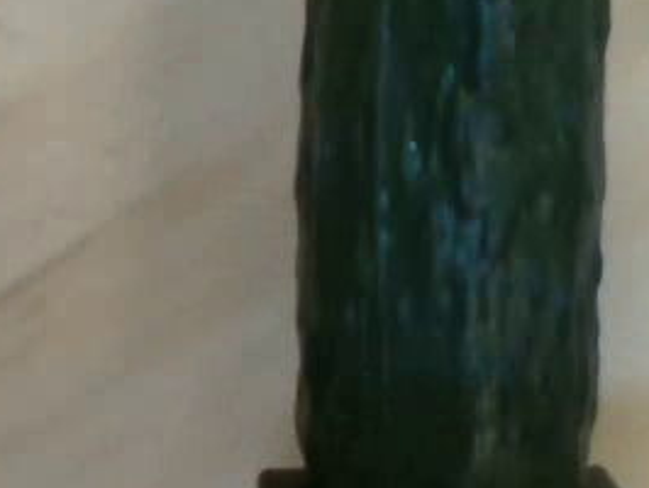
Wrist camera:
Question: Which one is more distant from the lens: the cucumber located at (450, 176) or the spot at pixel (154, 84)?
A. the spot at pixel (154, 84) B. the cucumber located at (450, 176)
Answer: A.

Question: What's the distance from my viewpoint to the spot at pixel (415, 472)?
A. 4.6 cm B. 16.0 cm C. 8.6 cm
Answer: B.

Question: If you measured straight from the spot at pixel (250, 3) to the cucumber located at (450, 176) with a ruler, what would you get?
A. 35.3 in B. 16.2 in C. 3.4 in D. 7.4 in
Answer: C.

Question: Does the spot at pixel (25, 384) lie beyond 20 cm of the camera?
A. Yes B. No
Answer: A.

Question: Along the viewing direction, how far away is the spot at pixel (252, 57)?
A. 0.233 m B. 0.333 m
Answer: A.

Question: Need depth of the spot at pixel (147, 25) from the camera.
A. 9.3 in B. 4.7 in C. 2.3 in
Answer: A.

